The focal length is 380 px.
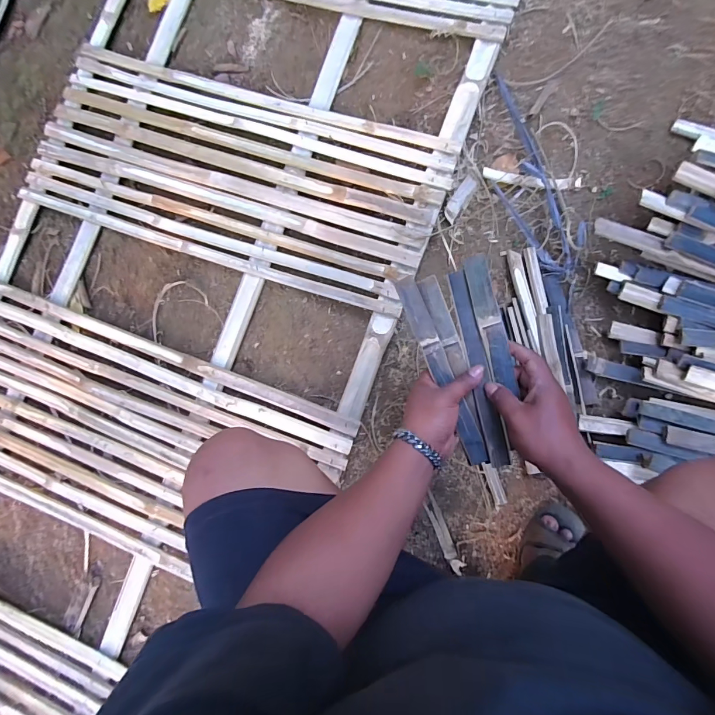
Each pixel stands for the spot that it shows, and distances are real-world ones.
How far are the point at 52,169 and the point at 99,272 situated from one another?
0.859ft

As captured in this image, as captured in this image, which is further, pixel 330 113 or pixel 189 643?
pixel 330 113

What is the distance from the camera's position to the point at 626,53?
73.2 cm

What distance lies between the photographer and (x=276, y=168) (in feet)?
2.587

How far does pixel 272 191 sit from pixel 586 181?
618 mm

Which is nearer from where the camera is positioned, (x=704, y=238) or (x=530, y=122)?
(x=704, y=238)

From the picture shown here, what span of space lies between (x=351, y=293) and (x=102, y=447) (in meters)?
0.608

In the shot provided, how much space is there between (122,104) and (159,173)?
0.203 m

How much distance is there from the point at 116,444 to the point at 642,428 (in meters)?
0.993

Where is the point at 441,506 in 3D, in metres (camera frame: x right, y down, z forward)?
(0.158, 0.278, 0.726)

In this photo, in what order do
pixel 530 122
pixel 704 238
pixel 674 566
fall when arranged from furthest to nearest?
pixel 530 122 > pixel 704 238 > pixel 674 566

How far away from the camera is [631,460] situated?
64.2 centimetres

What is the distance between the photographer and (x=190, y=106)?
834 mm

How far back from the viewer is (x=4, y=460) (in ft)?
2.769

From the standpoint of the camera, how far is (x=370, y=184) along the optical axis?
0.758 metres

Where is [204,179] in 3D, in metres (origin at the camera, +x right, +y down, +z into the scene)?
(-0.326, -0.381, 0.811)

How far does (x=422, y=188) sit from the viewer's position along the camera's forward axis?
2.428 ft

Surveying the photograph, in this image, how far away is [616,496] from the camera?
34.7 cm

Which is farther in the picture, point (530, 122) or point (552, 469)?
point (530, 122)

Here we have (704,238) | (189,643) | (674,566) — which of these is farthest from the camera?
(704,238)

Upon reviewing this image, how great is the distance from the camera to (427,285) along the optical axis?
1.602ft

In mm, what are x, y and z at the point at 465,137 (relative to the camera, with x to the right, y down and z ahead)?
(211, -432, 744)

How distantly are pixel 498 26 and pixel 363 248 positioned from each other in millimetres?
509
